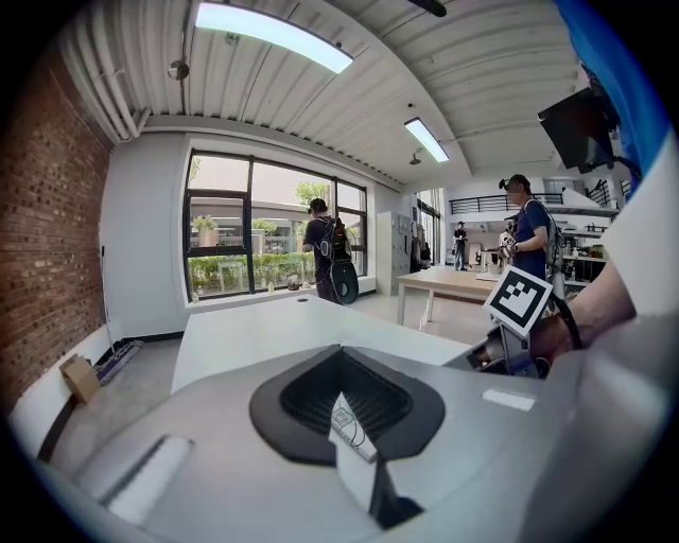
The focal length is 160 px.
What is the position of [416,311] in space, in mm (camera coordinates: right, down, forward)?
(1347, 727, 2533)

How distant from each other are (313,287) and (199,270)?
5.870ft

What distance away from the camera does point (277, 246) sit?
102.30 inches

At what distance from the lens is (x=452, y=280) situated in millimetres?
1235

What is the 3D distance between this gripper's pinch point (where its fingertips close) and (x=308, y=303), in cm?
65.1

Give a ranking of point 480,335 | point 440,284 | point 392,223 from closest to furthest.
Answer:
point 440,284 < point 480,335 < point 392,223

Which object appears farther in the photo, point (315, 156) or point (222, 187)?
point (315, 156)

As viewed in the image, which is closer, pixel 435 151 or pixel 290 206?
pixel 435 151

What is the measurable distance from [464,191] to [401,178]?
2.504 m

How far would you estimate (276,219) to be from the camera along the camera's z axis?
255.2cm

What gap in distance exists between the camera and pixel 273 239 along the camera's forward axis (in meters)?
2.544

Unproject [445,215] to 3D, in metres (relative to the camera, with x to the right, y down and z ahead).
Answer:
(3.675, -1.826, 4.740)

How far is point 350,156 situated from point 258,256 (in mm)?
2621

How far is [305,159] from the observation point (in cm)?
243.3

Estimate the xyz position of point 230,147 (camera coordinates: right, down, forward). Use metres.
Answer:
(-1.598, -1.814, 1.781)

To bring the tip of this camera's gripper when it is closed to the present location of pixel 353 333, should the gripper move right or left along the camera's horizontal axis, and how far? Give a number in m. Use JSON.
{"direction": "right", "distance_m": 0.040}

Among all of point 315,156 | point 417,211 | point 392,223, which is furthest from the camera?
point 417,211

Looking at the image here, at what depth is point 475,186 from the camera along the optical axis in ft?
12.571

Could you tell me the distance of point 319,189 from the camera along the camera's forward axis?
3.026m

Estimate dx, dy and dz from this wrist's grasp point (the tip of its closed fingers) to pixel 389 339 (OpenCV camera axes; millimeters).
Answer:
(137, 144, 302)

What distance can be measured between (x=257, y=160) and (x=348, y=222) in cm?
220.3

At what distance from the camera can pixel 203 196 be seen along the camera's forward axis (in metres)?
1.754

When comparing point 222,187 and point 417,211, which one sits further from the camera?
point 417,211

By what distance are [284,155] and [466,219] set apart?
17.848 feet

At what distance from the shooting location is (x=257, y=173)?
88.19 inches

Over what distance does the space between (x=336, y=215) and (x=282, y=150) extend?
1.624 meters

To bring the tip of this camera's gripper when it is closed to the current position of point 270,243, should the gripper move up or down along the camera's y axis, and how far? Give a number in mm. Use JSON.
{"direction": "up", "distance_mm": 477}
